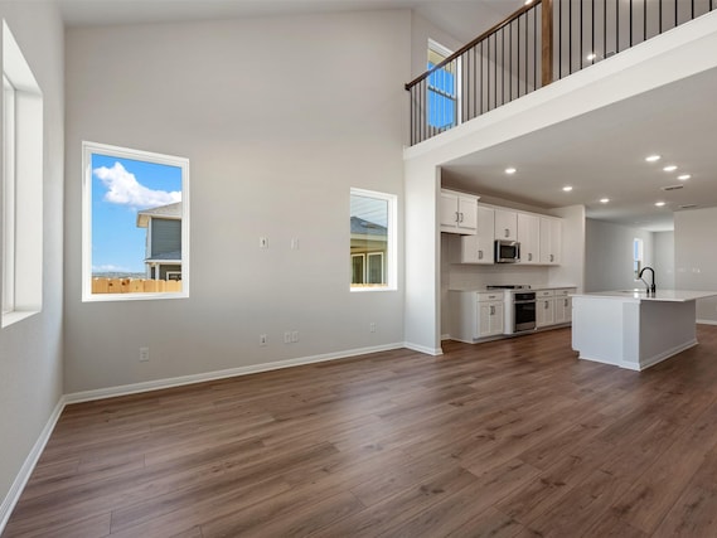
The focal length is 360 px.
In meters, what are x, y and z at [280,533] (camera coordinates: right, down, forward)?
(-0.34, 1.17, 1.63)

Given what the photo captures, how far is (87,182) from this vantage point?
3377 millimetres

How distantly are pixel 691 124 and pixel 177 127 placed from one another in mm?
4978

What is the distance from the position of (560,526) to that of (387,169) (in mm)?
4417

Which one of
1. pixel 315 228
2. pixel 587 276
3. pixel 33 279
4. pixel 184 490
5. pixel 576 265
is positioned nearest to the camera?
pixel 184 490

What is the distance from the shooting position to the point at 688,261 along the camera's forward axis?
7.97 metres

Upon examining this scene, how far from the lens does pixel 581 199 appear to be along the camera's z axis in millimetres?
6944

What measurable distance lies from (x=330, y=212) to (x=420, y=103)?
8.22ft

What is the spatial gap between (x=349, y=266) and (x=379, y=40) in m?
3.27

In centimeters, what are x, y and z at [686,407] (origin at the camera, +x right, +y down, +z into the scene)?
(277, 117, 297)

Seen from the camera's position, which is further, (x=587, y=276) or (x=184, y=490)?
(x=587, y=276)

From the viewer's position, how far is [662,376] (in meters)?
3.85

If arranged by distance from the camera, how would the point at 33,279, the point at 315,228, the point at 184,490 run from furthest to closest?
the point at 315,228, the point at 33,279, the point at 184,490

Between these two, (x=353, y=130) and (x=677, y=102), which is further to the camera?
(x=353, y=130)

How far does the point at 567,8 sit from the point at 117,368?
8.69 meters

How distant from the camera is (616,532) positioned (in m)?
1.57

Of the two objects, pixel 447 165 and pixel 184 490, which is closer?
pixel 184 490

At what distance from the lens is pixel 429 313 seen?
493 centimetres

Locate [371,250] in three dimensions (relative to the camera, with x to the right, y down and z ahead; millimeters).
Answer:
(189, -271, 5208)

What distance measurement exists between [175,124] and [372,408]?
3.32m

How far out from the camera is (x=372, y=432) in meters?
2.61

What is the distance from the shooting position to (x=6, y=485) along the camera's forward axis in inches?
71.0

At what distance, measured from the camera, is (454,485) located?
6.38ft
